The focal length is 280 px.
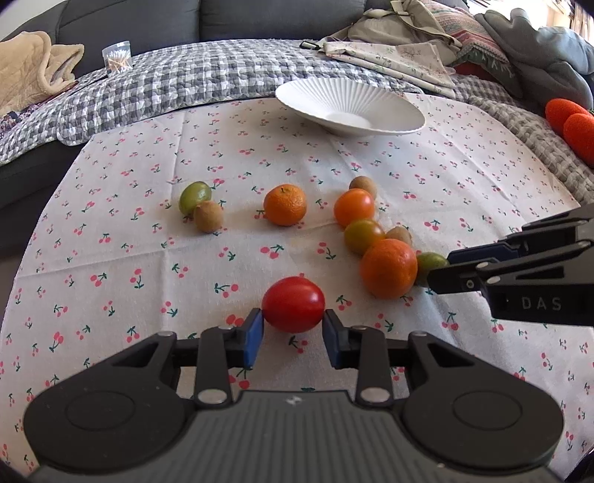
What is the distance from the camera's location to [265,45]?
0.632m

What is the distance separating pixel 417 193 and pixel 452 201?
4.3 cm

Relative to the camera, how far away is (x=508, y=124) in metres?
0.411

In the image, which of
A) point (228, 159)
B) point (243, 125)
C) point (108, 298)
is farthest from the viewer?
point (243, 125)

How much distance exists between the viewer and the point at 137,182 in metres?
0.275

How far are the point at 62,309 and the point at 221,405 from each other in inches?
8.44

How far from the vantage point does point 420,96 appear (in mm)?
449

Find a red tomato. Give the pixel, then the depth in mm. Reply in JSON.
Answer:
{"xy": [293, 304], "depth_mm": 139}

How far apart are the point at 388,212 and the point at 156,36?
0.952 metres

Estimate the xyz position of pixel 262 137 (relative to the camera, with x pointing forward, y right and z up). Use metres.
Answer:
(0.341, -0.041, 0.147)

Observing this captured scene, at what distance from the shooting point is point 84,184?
0.906 feet

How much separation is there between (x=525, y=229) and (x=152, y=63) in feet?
2.256

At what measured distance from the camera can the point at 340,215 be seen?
8.83 inches

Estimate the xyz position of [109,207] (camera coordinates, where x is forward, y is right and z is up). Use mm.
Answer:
(247, -198, 45)

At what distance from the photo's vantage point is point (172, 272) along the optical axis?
201 millimetres

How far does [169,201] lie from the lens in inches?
10.10

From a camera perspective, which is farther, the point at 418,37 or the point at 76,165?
the point at 418,37

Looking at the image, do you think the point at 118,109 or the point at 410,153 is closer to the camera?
the point at 410,153
